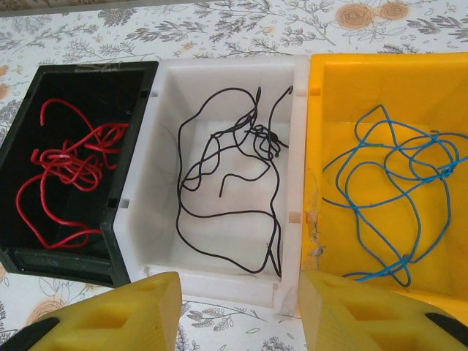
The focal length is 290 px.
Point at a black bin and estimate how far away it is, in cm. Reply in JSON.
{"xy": [14, 157], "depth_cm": 23.2}
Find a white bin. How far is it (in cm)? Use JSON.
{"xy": [157, 146], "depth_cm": 21.7}
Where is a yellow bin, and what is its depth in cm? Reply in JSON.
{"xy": [439, 80], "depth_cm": 20.1}
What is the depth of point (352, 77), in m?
0.210
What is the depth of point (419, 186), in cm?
23.3
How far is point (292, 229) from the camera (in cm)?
16.7
